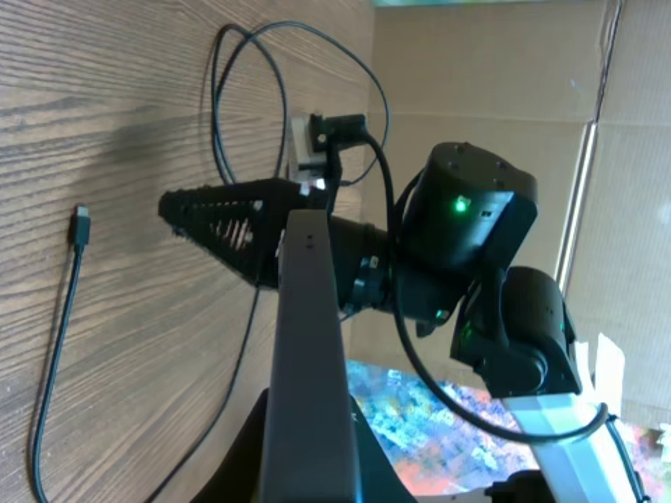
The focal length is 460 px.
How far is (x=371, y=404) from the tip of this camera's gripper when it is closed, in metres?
1.146

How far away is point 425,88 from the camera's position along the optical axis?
3.140 ft

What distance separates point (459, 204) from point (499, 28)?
79.1 centimetres

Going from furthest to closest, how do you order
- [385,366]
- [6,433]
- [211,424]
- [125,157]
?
[385,366]
[211,424]
[125,157]
[6,433]

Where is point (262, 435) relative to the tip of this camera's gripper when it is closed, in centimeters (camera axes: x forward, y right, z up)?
(-2.4, -0.7, 0.5)

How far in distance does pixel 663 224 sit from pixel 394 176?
0.518 metres

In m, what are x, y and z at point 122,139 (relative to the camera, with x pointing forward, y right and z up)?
(0.349, -0.168, 0.088)

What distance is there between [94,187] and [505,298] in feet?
0.988

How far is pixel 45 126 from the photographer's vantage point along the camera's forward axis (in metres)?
0.285

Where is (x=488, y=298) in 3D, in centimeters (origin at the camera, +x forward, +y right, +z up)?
(28.7, 9.5, -2.9)

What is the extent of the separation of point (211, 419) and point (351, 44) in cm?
68.3

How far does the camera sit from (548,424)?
33.2 cm

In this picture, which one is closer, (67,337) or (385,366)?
(67,337)

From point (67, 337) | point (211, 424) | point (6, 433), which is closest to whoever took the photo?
point (6, 433)

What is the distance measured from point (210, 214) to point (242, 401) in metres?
0.397

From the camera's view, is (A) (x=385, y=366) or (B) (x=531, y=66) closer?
(B) (x=531, y=66)

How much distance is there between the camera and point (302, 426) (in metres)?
0.070

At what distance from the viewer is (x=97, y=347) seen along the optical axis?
13.85 inches

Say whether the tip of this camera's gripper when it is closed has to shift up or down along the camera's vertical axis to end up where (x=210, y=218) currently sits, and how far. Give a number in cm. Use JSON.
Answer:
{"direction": "up", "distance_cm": 5.5}

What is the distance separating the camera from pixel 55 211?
0.300m

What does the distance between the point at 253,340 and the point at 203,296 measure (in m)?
0.152

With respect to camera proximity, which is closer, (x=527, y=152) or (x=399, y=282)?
(x=399, y=282)

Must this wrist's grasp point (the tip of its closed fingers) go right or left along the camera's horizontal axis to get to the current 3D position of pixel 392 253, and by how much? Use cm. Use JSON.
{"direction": "right", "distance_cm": 4.2}

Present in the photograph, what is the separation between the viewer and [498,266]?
28.5cm

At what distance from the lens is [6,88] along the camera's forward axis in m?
0.259

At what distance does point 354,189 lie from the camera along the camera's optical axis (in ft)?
3.204

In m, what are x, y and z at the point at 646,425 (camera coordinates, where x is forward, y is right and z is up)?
(0.958, 0.642, -0.360)
